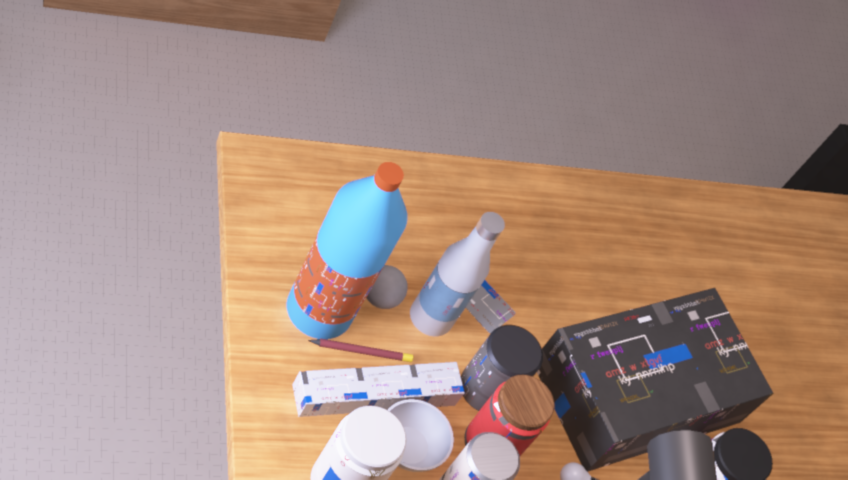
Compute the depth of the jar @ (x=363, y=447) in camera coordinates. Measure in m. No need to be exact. 1.6 metres from the camera.
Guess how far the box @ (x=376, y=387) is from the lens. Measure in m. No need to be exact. I'd say 1.8 metres.
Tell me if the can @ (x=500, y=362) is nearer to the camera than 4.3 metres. yes
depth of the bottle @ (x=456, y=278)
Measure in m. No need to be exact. The bottle @ (x=456, y=278) sits about 1.8 metres away.
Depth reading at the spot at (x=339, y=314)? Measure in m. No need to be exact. The camera is 1.8 metres from the spot at (x=339, y=314).
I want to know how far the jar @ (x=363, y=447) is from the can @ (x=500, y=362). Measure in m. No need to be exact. Around 0.2 metres.
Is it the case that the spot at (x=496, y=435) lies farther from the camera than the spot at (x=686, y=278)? no
